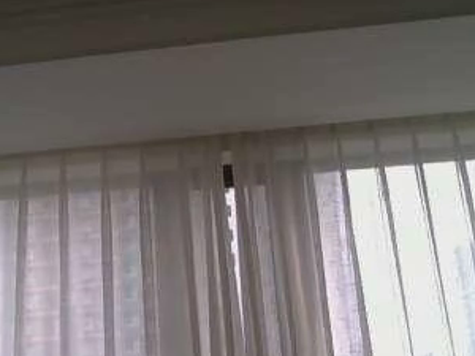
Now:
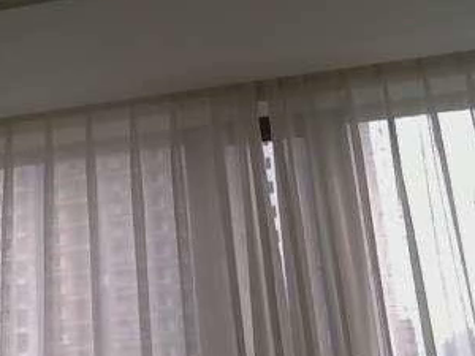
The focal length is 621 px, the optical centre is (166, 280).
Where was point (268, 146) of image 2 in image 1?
[230, 193]
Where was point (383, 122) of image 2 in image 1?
[336, 174]
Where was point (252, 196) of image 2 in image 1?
[214, 241]
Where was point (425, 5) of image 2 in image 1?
[373, 79]
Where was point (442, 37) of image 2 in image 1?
[389, 105]
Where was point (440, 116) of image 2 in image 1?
[388, 170]
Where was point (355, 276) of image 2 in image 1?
[307, 318]
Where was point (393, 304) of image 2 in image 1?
[341, 348]
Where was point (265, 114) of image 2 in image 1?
[228, 163]
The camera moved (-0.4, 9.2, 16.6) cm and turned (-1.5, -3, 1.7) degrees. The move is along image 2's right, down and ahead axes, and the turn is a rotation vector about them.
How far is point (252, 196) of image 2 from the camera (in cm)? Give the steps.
Same point in image 1: (214, 241)
Lens distortion: small
Without the rotation = (214, 241) rotated by (1.5, 3, -1.7) degrees = (246, 222)
Shift in y = 222 − 196 = 26 px
Pixels from centre = 222 − 280 = -58 px
Depth = (focal length × move down − pixels from centre × move ahead) / shift = (621 × 9.2 − (-58) × 16.6) / 26 = (5713.2 − (-962.8)) / 26 = 6676 / 26 = 256.8 cm
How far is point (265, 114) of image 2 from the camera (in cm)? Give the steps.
Same point in image 1: (228, 163)
Lens distortion: small
Without the rotation = (228, 163) rotated by (1.5, 3, -1.7) degrees = (258, 143)
Shift in y = 143 − 114 = 29 px
Pixels from centre = 143 − 280 = -137 px
Depth = (focal length × move down − pixels from centre × move ahead) / shift = (621 × 9.2 − (-137) × 16.6) / 29 = (5713.2 − (-2274.2)) / 29 = 7987.4 / 29 = 275.4 cm
